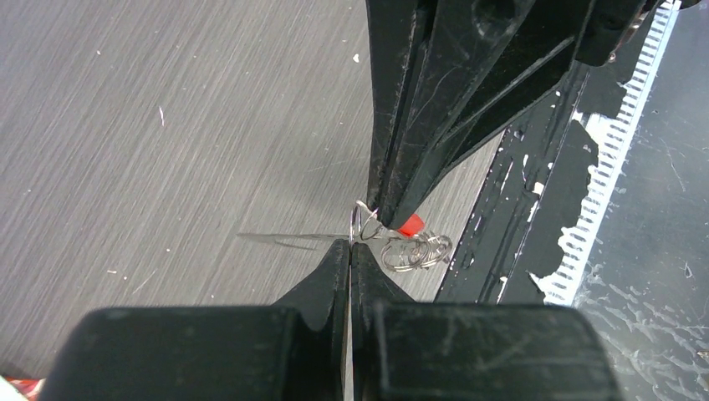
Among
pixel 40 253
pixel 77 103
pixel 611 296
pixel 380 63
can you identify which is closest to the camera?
pixel 380 63

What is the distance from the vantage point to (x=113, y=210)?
16.17 inches

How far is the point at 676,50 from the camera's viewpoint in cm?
40.9

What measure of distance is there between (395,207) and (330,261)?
0.089 feet

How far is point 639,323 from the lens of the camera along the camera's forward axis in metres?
0.361

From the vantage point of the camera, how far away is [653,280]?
0.368 m

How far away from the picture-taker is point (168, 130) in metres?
0.424

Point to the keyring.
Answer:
(407, 251)

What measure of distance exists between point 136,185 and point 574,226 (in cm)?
48.9

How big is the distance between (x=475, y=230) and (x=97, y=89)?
0.478 m

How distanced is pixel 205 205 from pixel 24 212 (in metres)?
0.216

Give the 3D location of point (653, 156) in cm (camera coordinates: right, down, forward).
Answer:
(32.6, -5.0, 39.0)

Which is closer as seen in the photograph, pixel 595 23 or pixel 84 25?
pixel 595 23

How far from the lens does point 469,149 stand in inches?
4.95

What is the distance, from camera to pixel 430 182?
12.4 cm

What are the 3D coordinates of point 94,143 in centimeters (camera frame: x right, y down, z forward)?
(-31.0, -7.1, 42.6)

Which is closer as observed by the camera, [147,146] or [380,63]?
[380,63]

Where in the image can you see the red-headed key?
(410,224)

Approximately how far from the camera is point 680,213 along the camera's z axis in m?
0.378
